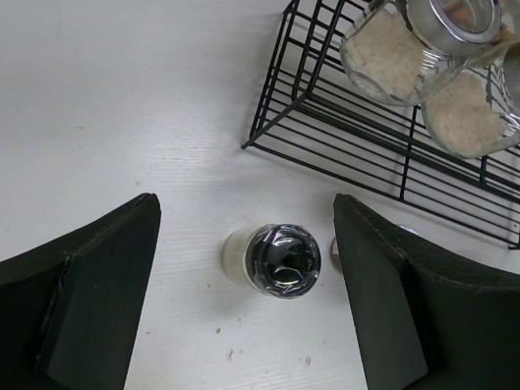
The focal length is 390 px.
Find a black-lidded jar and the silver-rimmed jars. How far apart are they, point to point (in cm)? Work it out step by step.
Black-lidded jar: at (273, 259), depth ≈ 31.4 cm
Silver-rimmed jars: at (416, 27), depth ≈ 25.9 cm
Offset across the image ≈ 19.6 cm
Depth offset = 31.4 - 25.9 = 5.5 cm
Total distance = √(offset across the image² + depth offset²) = √(19.6² + 5.5²) = 20.4 cm
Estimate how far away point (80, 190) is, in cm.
38.0
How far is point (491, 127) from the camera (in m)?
0.300
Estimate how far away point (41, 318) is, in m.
0.069
